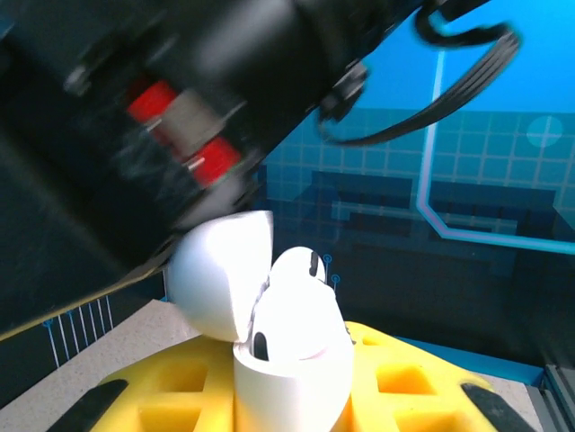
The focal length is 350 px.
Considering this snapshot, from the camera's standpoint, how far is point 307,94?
0.094 metres

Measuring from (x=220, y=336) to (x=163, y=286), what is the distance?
789 millimetres

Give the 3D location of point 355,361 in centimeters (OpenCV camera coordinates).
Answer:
(1.3, 2.8, 6.6)

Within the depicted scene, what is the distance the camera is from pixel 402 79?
54.3 centimetres

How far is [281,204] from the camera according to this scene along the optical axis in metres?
0.672

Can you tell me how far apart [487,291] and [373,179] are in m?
0.267

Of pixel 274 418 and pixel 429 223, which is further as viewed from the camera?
pixel 429 223

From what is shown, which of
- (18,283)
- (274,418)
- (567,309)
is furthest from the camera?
(567,309)

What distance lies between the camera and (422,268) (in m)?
0.610

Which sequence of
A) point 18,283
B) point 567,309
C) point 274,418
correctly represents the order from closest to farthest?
1. point 274,418
2. point 18,283
3. point 567,309

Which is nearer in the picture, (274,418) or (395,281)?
(274,418)

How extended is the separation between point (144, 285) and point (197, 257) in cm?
74.5

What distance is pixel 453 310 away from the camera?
24.03 inches

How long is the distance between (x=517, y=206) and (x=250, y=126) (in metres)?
0.579

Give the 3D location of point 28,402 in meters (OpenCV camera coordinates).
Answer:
(-0.367, 0.265, 0.491)

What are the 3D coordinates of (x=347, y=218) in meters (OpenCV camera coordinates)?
(0.108, 0.005, 0.634)

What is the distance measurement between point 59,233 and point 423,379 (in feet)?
0.254

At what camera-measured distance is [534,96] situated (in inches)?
19.28

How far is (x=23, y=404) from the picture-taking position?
1.600 ft

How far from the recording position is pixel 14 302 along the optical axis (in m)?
0.072

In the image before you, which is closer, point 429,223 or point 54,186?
point 54,186

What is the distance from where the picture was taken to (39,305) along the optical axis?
0.239 ft

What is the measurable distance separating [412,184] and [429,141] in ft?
0.235
